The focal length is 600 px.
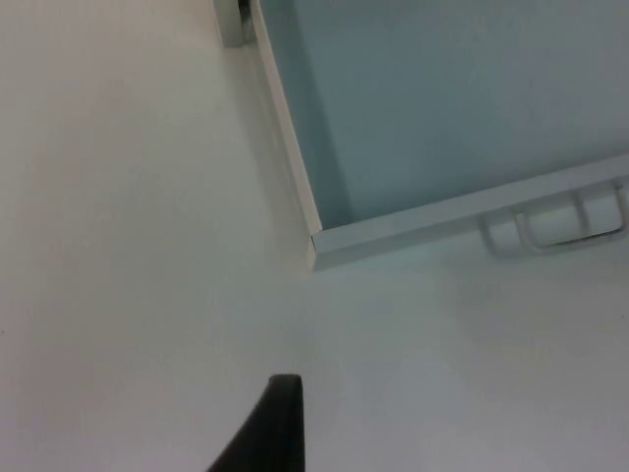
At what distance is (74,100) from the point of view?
40.4 cm

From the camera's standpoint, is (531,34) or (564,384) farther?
(531,34)

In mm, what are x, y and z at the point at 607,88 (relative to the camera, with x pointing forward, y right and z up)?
(414, 197, 107)

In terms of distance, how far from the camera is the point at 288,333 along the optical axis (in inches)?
14.30

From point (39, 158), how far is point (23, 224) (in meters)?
0.045

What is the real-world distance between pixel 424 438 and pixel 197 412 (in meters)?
0.132

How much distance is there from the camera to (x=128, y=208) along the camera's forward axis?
383mm

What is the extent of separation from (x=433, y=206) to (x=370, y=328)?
0.295 ft

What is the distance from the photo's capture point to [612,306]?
374 mm

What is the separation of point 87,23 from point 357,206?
22.8 cm

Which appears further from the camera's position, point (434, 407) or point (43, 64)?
point (43, 64)

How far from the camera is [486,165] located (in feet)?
1.300

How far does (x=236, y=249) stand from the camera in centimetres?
37.7

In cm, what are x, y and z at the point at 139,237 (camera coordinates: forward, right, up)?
(37.8, -11.2, 0.6)

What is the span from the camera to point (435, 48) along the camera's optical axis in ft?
1.379

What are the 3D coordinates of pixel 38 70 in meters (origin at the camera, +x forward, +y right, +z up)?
(0.410, -0.188, 0.119)

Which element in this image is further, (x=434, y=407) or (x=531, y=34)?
(x=531, y=34)

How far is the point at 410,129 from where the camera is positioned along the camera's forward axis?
15.85 inches

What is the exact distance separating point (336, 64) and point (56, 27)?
0.195 metres

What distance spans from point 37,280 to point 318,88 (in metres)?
0.217

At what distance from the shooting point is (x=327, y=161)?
394 mm
